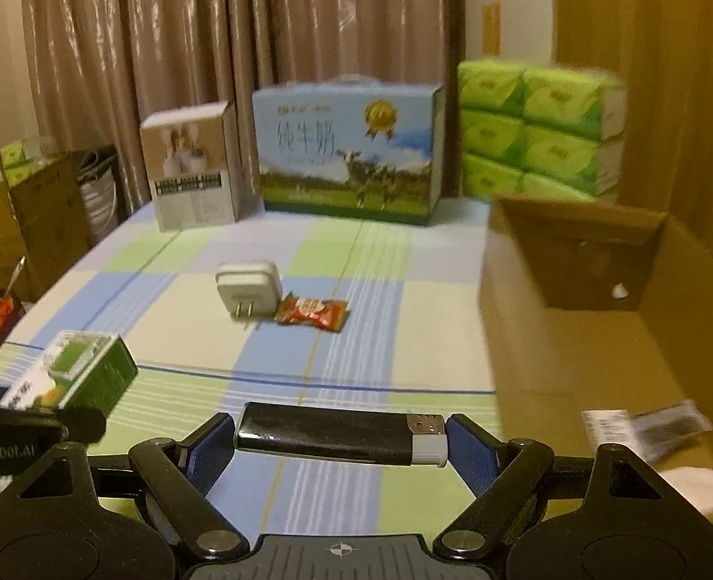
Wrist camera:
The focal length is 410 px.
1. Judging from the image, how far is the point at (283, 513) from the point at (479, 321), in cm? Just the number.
27.5
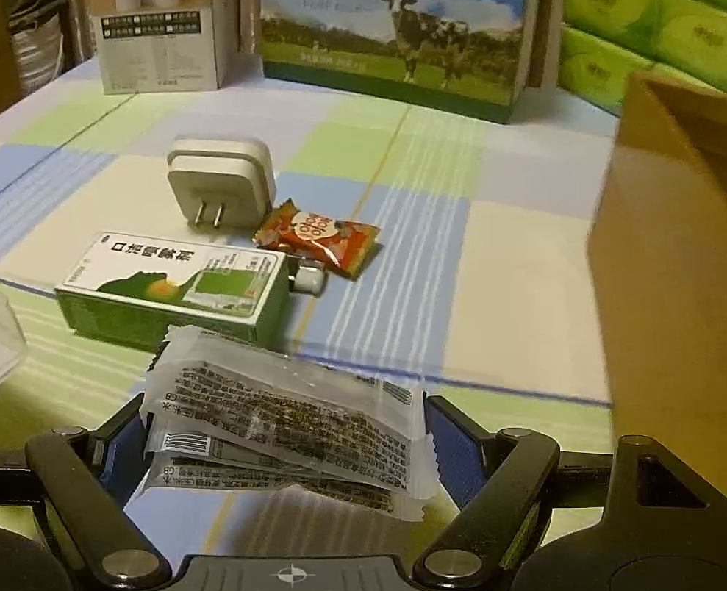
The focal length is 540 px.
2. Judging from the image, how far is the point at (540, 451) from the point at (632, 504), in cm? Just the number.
2.4
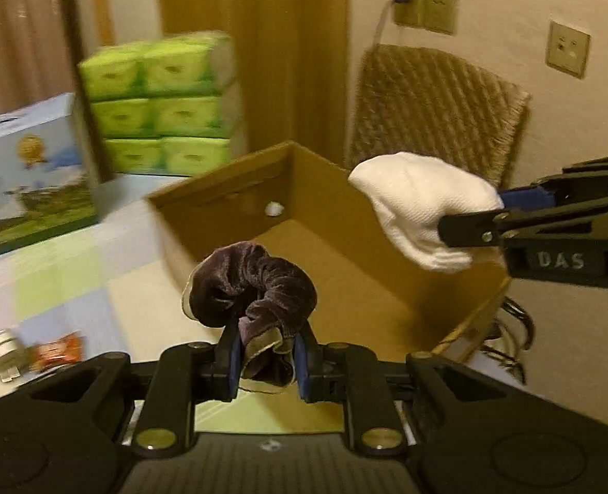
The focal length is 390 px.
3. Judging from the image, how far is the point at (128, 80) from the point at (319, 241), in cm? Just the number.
41.1
